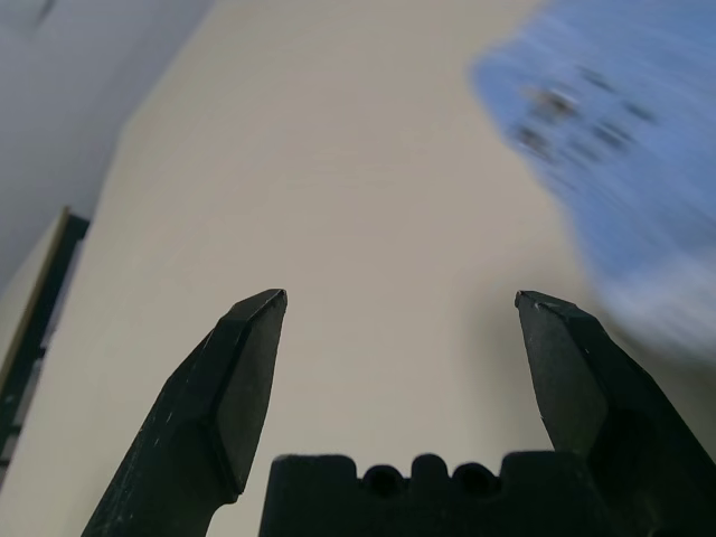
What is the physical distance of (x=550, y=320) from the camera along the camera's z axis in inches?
4.10

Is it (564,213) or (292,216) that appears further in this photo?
(292,216)

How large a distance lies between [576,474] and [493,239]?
17.8 centimetres

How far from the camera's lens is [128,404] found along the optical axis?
0.446 metres

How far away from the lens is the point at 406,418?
220mm

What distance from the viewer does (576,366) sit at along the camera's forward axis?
0.089 meters

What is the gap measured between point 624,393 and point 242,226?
39.1 cm

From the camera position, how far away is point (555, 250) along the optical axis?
8.03 inches

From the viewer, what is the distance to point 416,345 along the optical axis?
0.772ft

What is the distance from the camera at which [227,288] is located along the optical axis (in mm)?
400

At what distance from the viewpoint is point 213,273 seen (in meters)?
0.432

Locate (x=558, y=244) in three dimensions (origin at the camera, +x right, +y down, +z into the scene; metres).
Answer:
(0.096, -0.011, 0.204)

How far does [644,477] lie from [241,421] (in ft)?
0.238

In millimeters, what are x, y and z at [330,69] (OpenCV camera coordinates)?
(-21, -199, 440)

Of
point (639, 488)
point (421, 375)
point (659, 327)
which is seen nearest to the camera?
point (639, 488)

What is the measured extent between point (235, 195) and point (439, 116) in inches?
9.98

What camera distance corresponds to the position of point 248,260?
1.294ft

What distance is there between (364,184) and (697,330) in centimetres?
22.1

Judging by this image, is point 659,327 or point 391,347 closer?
point 659,327

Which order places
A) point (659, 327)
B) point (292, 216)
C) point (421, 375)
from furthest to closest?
point (292, 216)
point (421, 375)
point (659, 327)

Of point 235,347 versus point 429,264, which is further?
point 429,264

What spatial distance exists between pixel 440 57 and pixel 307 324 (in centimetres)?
21.8

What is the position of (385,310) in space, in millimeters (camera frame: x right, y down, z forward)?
(20, 24, 261)
